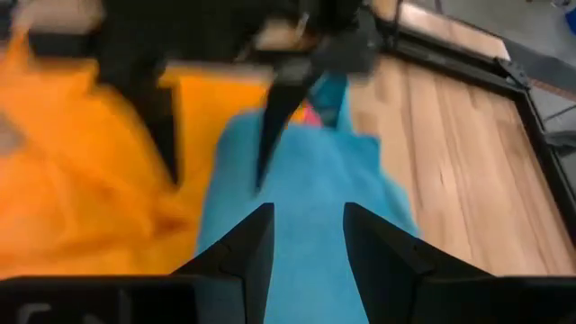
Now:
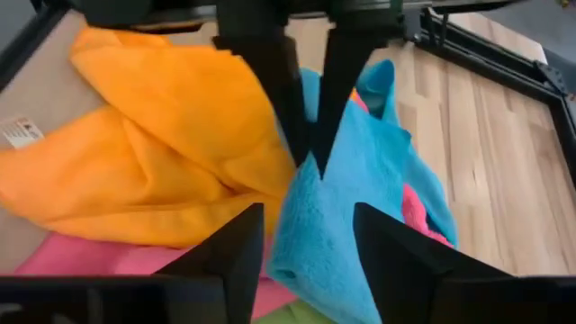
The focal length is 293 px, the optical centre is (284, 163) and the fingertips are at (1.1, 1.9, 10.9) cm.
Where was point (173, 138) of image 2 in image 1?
[103, 173]
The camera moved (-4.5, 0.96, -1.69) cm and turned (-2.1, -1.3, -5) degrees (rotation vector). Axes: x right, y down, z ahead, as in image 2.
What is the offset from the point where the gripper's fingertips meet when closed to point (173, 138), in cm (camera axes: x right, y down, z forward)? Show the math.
Match in image 1: (103, 173)
Lens distortion: small
Without the rotation = (103, 173) rotated by (2.1, 1.3, 5) degrees = (112, 147)
Parallax in x = 112 - 173 = -61 px
Pixels from centre = 112 - 284 = -172 px
Depth = (focal length · move right - pixels from centre · move ahead) / parallax = (293 · (-4.5) - (-172) · (-1.69)) / (-61) = (-1318.5 - 290.68) / (-61) = -1609.18 / (-61) = 26.4 cm
Right of the camera = (x - centre x) · depth / focal length = (173 - 284) · 26.4 / 293 = -10.0 cm
Down from the camera = (y - centre y) · depth / focal length = (138 - 163) · 26.4 / 293 = -2.3 cm
From the fingertips = (right, down, depth) - fingertips = (-10.0, -2.3, 26.4) - (1.1, 1.9, 10.9) = (-11.1, -4.2, 15.5) cm
Would the fingertips close on that exact spot? no
